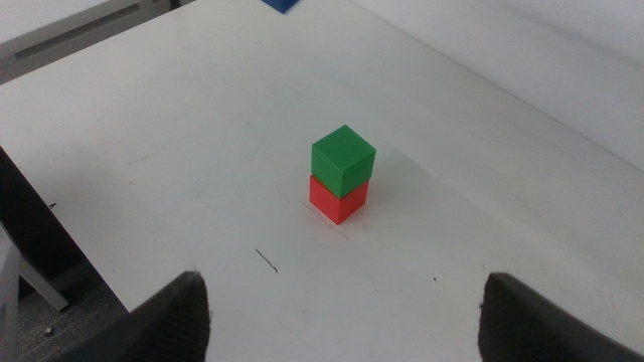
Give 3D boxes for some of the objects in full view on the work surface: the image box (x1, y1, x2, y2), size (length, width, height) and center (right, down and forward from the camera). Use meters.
1. red cube: [310, 175, 369, 224], [0.068, 0.034, 0.050], [0.020, 0.027, 0.540] m

